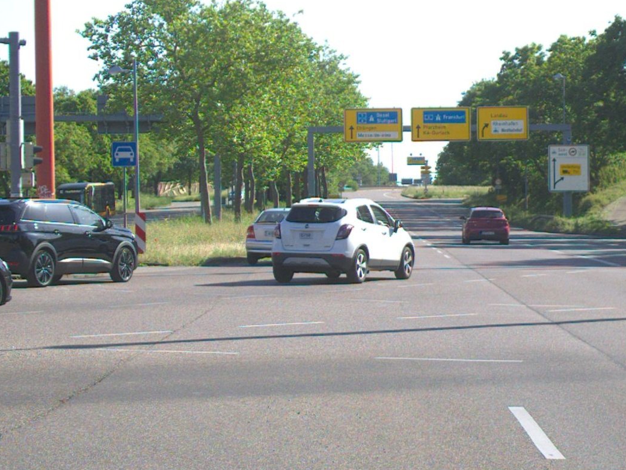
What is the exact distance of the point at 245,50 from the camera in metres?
79.5

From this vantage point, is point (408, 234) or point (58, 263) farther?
point (408, 234)

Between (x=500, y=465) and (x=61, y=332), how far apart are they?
1268cm

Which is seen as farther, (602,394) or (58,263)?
(58,263)

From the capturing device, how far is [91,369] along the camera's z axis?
62.2 feet

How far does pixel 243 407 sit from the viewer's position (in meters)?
15.6

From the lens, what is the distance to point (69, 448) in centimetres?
1298

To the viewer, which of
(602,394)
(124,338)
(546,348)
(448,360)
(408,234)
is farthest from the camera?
(408,234)

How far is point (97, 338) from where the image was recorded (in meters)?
23.2

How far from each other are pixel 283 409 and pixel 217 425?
4.16 feet

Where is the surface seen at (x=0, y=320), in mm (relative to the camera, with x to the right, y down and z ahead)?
(-4097, 1108, 27058)

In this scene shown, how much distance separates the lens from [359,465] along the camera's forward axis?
12.3 meters

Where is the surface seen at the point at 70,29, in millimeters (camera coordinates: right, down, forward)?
(-5666, -4758, 48091)

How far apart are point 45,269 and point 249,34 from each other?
43.3m

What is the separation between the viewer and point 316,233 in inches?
1538

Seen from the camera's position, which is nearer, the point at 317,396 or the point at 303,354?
the point at 317,396

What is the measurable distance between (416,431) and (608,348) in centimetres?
774

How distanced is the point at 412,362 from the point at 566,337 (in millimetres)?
4070

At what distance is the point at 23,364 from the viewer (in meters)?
19.6

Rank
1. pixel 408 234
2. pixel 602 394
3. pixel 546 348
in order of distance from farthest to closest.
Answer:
pixel 408 234
pixel 546 348
pixel 602 394

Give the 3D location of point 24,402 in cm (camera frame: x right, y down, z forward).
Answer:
(-222, 128, 1590)

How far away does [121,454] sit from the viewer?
1283cm

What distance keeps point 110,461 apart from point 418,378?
19.7ft
